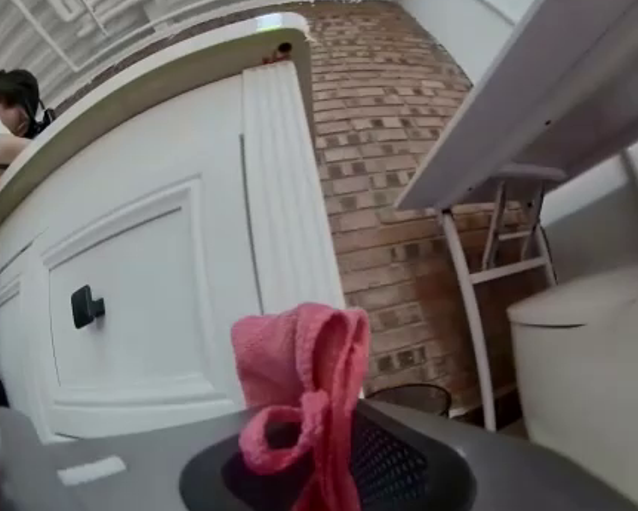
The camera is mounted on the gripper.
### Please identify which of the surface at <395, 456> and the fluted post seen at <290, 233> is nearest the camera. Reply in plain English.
Between the surface at <395, 456> and the fluted post seen at <290, 233>, the one that comes first in depth is the surface at <395, 456>.

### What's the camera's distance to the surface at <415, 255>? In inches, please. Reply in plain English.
The depth of the surface at <415, 255> is 24.9in.

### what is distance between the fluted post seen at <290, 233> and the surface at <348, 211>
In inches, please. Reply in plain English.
The Euclidean distance from the fluted post seen at <290, 233> to the surface at <348, 211> measures 21.9in.

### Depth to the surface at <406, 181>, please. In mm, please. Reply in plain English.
In this image, the depth of the surface at <406, 181> is roughly 701mm.

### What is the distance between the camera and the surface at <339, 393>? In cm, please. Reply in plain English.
The surface at <339, 393> appears at a camera distance of 8.5cm.

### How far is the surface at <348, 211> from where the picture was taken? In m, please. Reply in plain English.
The surface at <348, 211> is at a depth of 0.677m.

